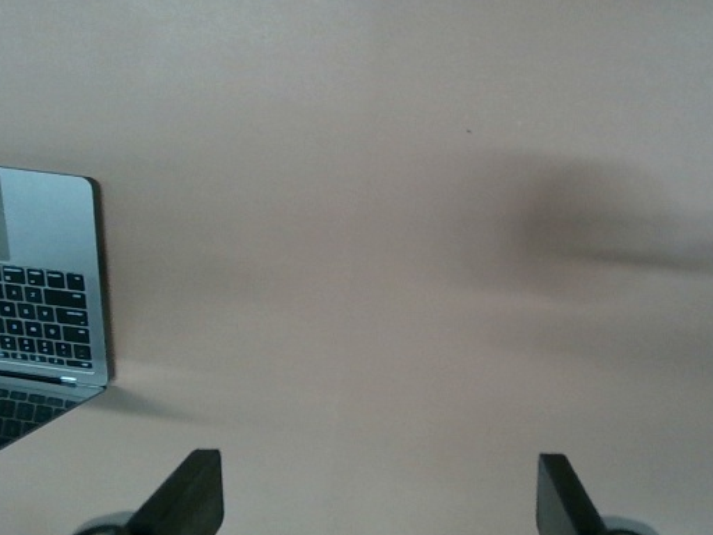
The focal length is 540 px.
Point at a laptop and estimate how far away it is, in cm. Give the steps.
Location: (41, 339)
Endpoints: (41, 172), (41, 425)
Apparent size = 425 - 172 = 253 px
Actual size ~ 22.3 cm
Depth = focal length * actual size / apparent size = 540 * 22.3 / 253 = 47.6 cm
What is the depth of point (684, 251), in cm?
46.8
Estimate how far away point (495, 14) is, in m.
0.42
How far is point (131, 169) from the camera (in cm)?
47.8
